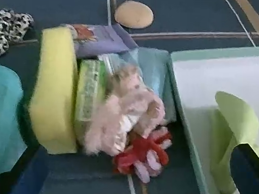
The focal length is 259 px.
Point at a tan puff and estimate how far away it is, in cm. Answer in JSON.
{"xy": [134, 14], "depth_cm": 33.3}
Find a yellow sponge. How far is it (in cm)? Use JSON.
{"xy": [55, 91], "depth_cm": 17.6}
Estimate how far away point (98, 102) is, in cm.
20.2
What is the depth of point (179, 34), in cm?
33.4
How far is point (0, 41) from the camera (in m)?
0.27
